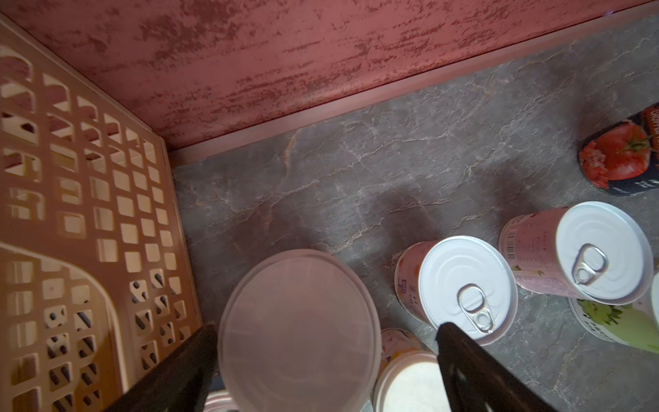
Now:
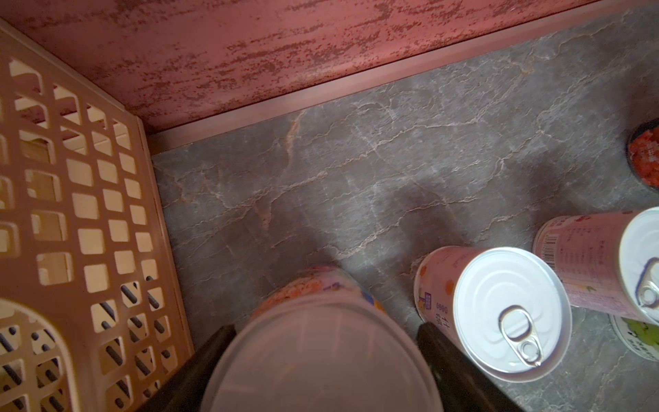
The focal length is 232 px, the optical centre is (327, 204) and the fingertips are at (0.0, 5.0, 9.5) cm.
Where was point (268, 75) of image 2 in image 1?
[270, 101]
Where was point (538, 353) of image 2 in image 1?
[491, 323]
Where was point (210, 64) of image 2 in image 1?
[222, 94]
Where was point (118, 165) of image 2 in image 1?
[147, 175]
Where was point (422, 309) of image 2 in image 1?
[400, 294]
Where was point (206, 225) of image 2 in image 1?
[216, 226]
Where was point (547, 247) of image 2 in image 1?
[508, 240]
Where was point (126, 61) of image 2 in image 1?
[157, 94]
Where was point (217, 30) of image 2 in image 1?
[228, 68]
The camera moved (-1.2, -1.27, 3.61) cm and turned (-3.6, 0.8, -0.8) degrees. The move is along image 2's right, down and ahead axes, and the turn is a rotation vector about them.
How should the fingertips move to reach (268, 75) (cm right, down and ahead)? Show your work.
Same point in image 1: (270, 101)
Lens distortion: small
Without the rotation = (270, 101) rotated by (3.6, -0.8, 0.8) degrees = (266, 82)
Shift in y = 82 - 75 = 7 px, too small to triangulate
Depth ~ 22.2 cm
Right of the camera ~ -5.6 cm
Down from the camera ~ -11.6 cm
Offset = (right, down, depth) - fingertips = (-5.6, -11.6, 22.2) - (0.0, 5.0, 9.5) = (-5.6, -16.6, 12.7) cm
If I closed now, would that point be between the fingertips? no
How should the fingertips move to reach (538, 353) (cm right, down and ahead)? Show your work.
Same point in image 1: (491, 323)
Lens distortion: small
Without the rotation = (491, 323) rotated by (3.6, -0.8, 0.8) degrees = (480, 306)
Shift in x = 480 - 538 = -58 px
Pixels from centre = 480 - 327 = 153 px
Depth = (focal length * move right - pixels from centre * move ahead) / shift = (232 * (-1.2) - 153 * 3.61) / (-58) = (-278.4 - 552.33) / (-58) = -830.73 / (-58) = 14.3 cm
Right of the camera ~ 13.2 cm
Down from the camera ~ 8.7 cm
Offset = (right, down, depth) - fingertips = (13.2, 8.7, 14.3) - (0.0, 5.0, 9.5) = (13.2, 3.7, 4.8) cm
If I closed now, would that point be between the fingertips? no
